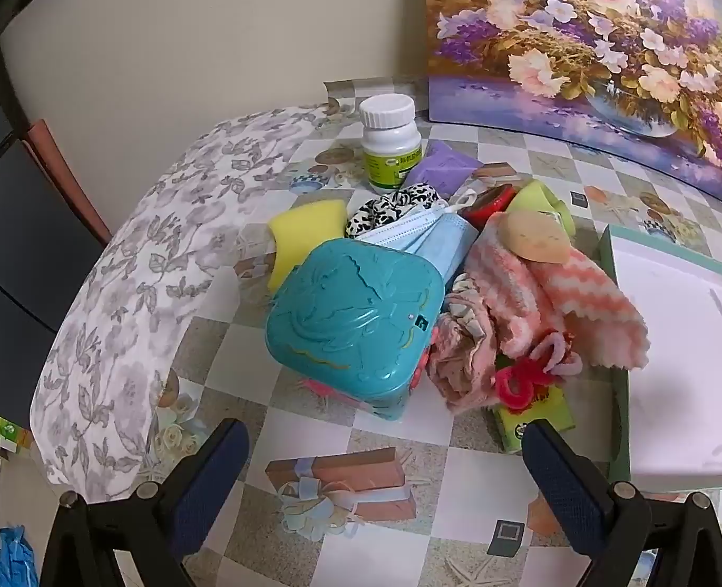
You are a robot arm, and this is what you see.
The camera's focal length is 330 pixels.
Input: how far away is the fluffy pink-and-white striped cloth located at [559, 294] from the green carton located at [555, 409]
Output: Roughly 7.2 centimeters in a straight line.
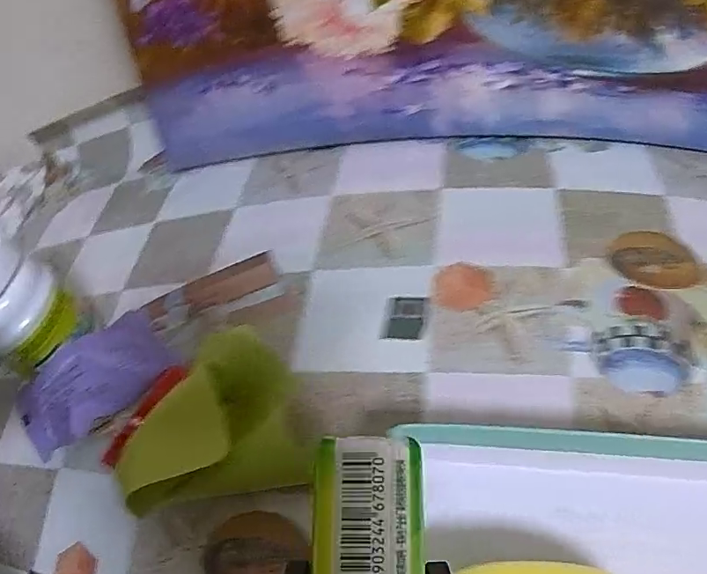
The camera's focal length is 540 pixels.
Input: how far away is point [234, 505] from the cloth located at [210, 430]
Output: Roughly 4.9 centimeters in a straight line.
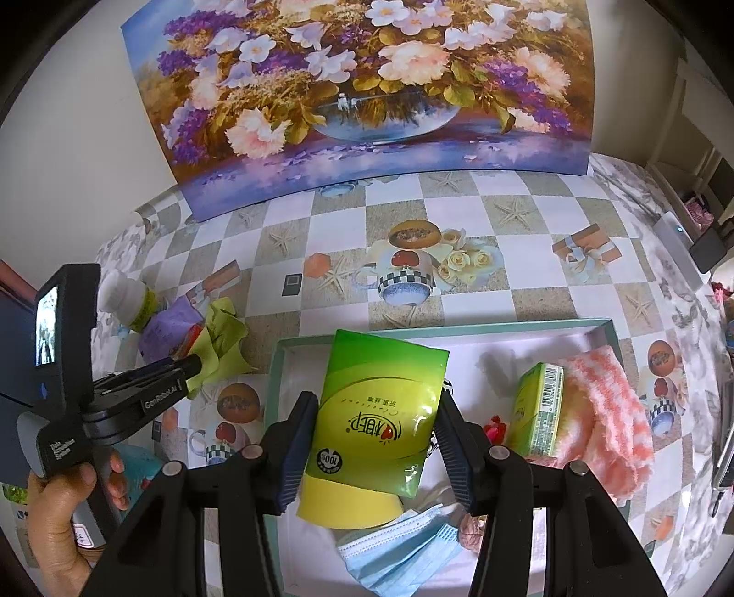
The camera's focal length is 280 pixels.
Input: how far away is the checkered tablecloth located at [505, 276] from the pink-and-white fuzzy cloth located at [606, 413]
Output: Roughly 15.5 centimeters in a straight line.
